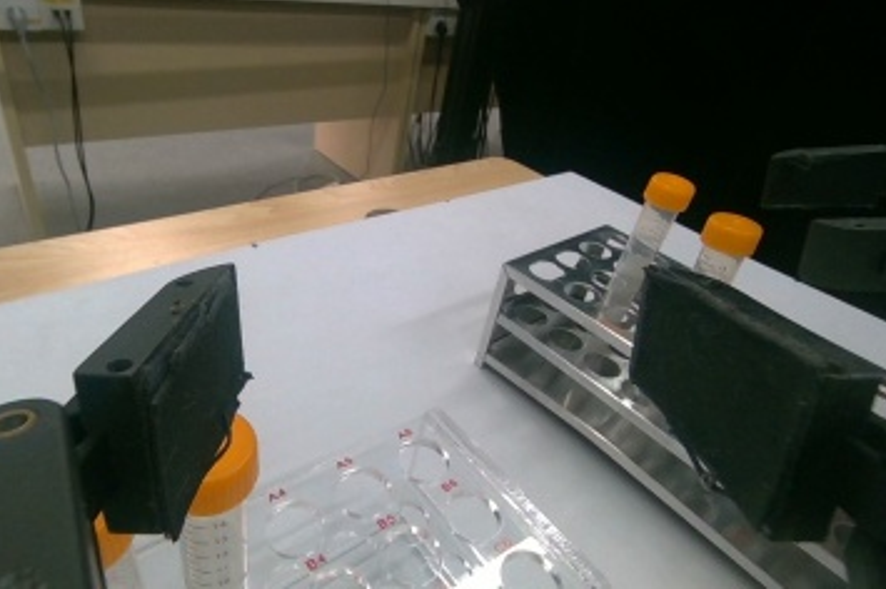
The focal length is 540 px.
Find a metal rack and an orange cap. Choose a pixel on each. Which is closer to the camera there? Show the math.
Metal rack: pixel (560, 353), depth ≈ 27.8 cm
Orange cap: pixel (228, 482), depth ≈ 11.1 cm
Compare the depths: 11.1 < 27.8
Answer: orange cap
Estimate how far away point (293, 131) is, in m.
2.55
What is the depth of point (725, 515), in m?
0.24
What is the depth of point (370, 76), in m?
1.67
